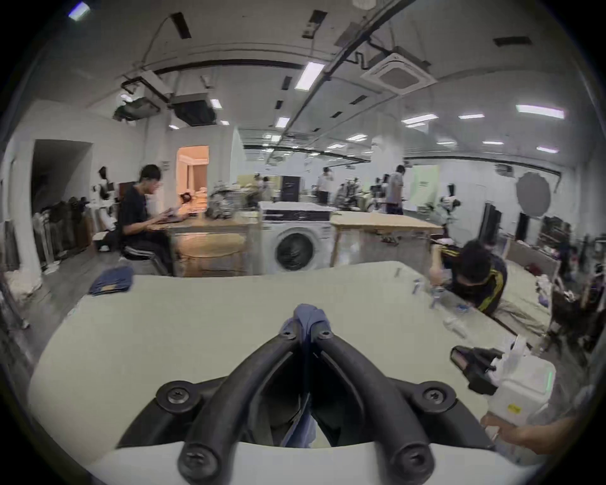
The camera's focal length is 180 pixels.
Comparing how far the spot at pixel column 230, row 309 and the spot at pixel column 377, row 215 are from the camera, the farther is the spot at pixel column 377, row 215.
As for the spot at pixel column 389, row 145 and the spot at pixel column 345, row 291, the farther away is the spot at pixel column 389, row 145.
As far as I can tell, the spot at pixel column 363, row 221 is 1.7 meters from the camera.
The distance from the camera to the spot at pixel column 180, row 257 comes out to 1.5 meters.
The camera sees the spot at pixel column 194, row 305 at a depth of 0.6 meters.
